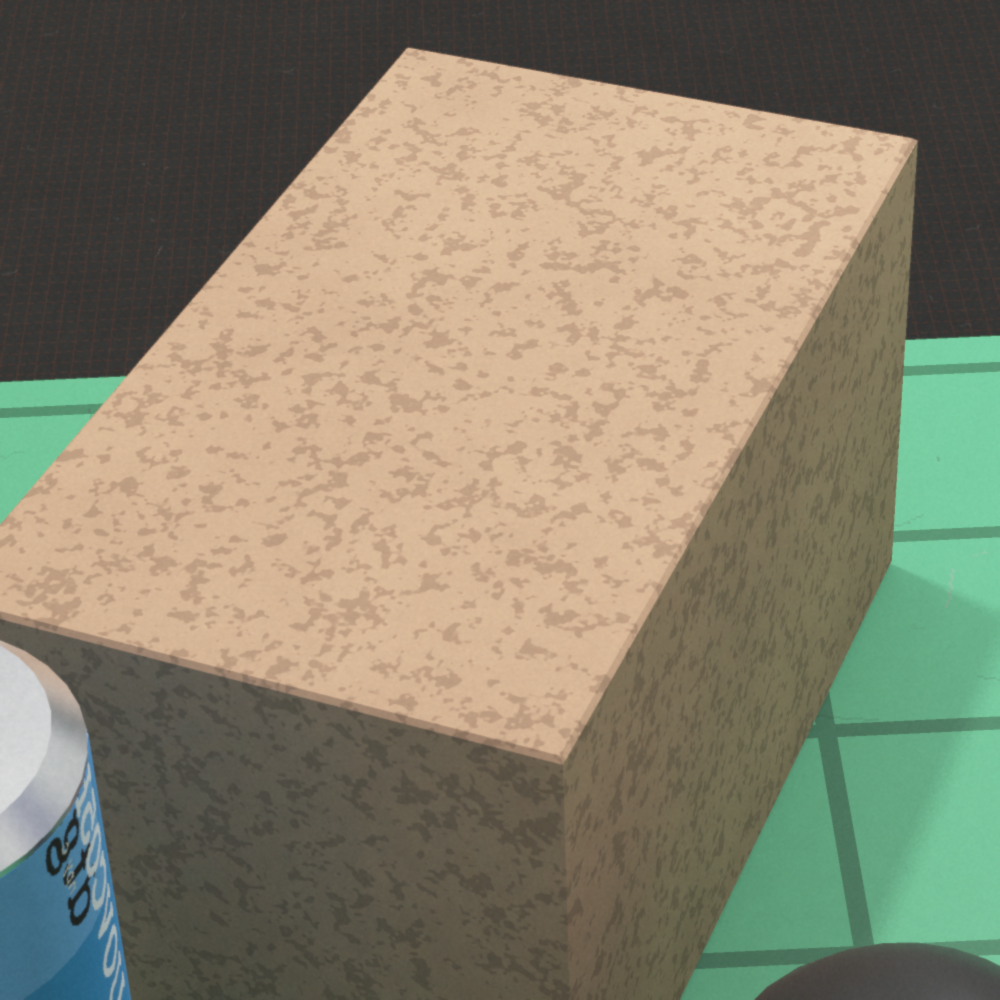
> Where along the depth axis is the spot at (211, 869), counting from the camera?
approximately 45.9 cm
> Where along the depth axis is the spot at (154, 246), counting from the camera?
approximately 193.6 cm
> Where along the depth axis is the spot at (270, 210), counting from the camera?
approximately 52.7 cm
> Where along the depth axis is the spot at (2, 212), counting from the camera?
approximately 197.4 cm
